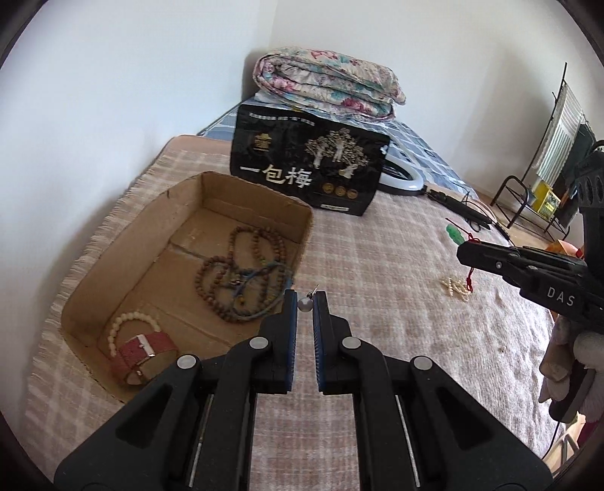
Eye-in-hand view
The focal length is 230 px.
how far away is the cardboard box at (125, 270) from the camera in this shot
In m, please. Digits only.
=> 0.189
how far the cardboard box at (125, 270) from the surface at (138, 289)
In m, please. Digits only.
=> 0.028
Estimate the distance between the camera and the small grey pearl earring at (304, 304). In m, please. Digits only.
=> 0.122
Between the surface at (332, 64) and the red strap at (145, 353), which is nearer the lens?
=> red strap at (145, 353)
